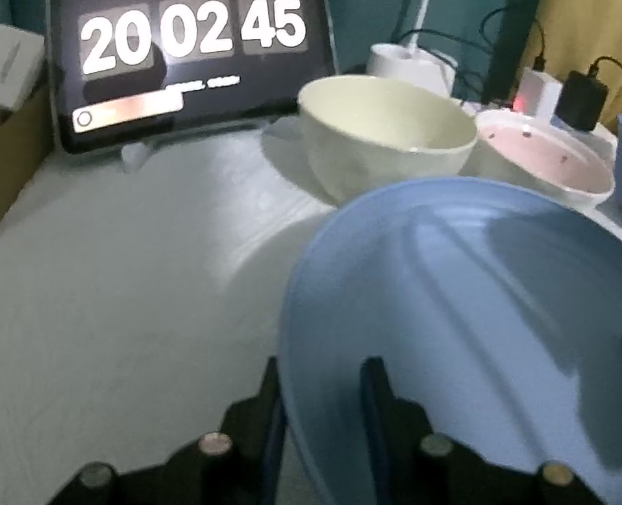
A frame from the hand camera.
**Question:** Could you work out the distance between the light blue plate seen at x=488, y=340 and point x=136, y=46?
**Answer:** 12.4in

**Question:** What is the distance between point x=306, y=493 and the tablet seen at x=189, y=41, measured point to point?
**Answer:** 12.7in

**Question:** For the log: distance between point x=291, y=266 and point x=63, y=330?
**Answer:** 5.2in

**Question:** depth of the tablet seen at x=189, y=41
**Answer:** 11.2in

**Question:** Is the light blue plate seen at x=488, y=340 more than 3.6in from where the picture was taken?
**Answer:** yes

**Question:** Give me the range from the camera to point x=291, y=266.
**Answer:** 8.8in

